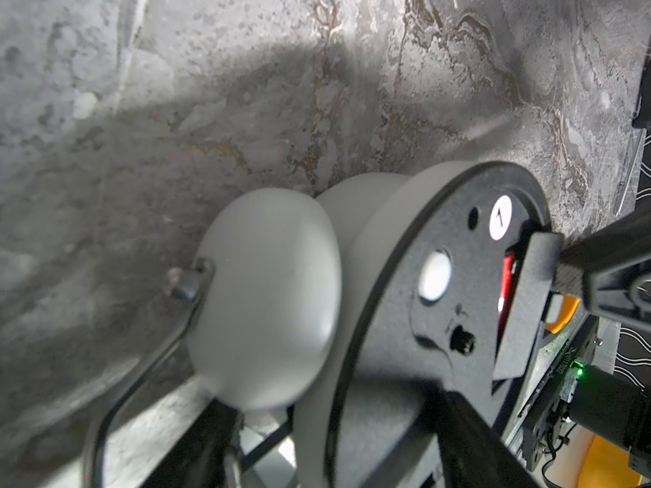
### To place the red battery at 506,282 at the white bell at 267,297, which direction across the image would it travel, left or right?
left

### depth check: moving the white bell at 267,297 to the red battery at 506,282, does it go closer to the camera or farther from it?
farther

